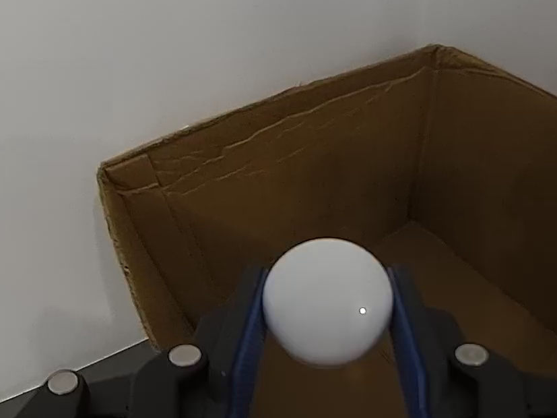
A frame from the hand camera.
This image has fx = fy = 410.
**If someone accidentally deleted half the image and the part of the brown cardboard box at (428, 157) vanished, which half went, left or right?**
Right

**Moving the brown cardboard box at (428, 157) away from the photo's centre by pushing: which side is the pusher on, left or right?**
Left

